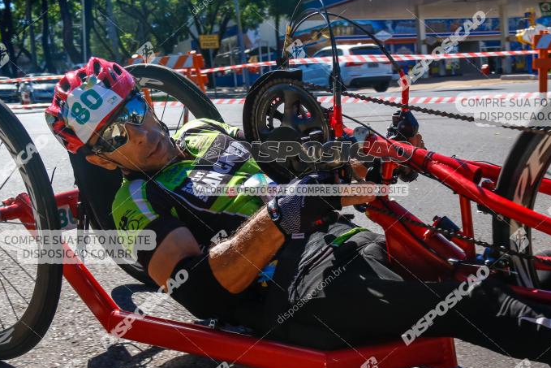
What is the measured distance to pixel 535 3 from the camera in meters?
32.6

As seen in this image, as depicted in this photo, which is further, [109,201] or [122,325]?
[109,201]

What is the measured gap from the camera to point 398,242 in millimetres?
2359

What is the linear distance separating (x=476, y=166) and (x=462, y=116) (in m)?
0.22

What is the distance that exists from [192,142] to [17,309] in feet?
4.21

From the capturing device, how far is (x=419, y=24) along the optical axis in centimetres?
3102

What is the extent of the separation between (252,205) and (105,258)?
1.81m

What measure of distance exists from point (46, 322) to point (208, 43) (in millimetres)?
18276

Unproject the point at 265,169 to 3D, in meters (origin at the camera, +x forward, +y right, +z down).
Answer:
(2.91, -0.05, -0.07)

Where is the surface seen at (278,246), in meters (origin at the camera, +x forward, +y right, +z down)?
(2.10, 0.01, 0.21)

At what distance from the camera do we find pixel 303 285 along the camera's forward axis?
224 cm

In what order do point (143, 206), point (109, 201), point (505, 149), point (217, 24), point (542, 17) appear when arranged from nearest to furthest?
point (143, 206), point (109, 201), point (505, 149), point (542, 17), point (217, 24)

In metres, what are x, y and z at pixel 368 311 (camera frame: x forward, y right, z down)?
(2.03, 0.31, 0.42)

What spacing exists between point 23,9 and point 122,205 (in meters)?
45.8

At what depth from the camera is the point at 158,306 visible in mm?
3215

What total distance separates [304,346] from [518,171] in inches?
39.0

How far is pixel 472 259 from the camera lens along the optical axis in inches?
90.0

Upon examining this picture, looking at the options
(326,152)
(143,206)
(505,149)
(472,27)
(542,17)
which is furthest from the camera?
(542,17)

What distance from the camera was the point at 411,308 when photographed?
197 cm

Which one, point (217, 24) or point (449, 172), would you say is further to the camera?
point (217, 24)

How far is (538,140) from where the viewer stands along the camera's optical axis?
2157mm

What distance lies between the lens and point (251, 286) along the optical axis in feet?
8.11

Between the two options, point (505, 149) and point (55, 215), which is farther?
point (505, 149)
